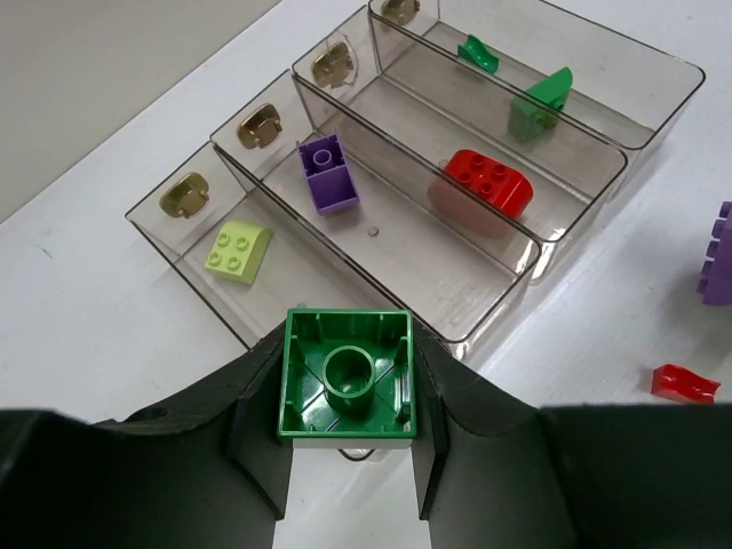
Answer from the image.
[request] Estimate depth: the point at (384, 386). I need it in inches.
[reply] From the viewpoint of this photo, the point at (384, 386) is 4.9 inches away.
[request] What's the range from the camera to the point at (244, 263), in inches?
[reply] The z-distance from the camera to the point at (244, 263) is 12.8 inches.
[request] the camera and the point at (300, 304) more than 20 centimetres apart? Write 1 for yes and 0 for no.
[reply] 1
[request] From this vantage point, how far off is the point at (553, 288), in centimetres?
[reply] The range from the camera to the point at (553, 288) is 30.0 centimetres.
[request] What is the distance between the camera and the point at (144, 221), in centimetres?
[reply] The point at (144, 221) has a depth from the camera of 31.3 centimetres.
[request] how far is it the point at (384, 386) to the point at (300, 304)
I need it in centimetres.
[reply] The actual distance between the point at (384, 386) and the point at (300, 304) is close to 20.9 centimetres.
